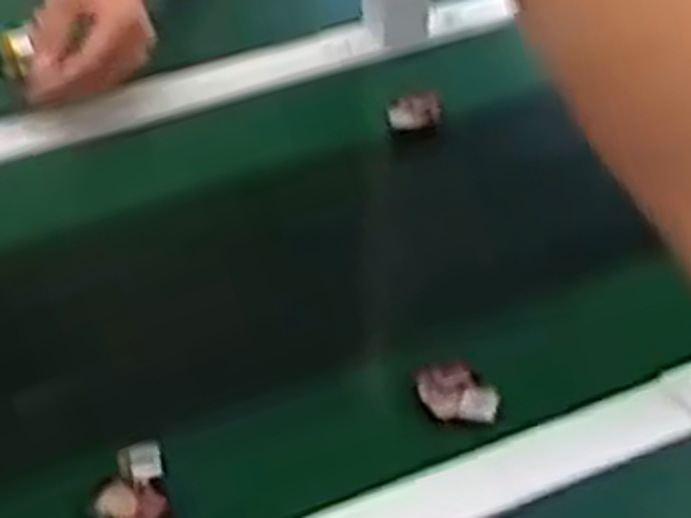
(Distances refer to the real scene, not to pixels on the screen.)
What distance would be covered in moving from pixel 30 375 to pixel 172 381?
0.091 meters

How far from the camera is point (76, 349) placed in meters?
0.887

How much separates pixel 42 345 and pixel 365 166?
0.801ft

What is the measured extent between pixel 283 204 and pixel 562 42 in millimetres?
586

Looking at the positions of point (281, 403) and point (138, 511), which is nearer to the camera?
point (138, 511)

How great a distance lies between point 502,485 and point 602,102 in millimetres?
351

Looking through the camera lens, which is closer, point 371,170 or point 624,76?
point 624,76

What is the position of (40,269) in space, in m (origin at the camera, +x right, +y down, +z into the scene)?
(-0.199, 0.007, 0.886)

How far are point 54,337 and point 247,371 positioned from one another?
128mm

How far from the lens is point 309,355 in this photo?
91.0cm

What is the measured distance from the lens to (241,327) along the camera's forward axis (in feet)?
2.978

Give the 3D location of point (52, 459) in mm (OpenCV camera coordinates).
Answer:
(-189, 130, 874)

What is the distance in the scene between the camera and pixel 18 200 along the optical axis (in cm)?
88.5

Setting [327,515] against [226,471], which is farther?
[226,471]

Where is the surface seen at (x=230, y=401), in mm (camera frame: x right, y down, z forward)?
(-77, 95, 902)

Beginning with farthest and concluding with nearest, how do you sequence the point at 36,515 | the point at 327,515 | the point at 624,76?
1. the point at 36,515
2. the point at 327,515
3. the point at 624,76

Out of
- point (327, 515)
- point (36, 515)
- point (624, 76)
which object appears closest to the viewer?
point (624, 76)

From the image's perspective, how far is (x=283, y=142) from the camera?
0.910 m

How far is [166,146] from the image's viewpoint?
0.905 m

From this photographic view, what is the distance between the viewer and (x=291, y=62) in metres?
1.024

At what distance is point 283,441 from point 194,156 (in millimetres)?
199

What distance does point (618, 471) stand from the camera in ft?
2.086

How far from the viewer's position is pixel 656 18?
0.317 m
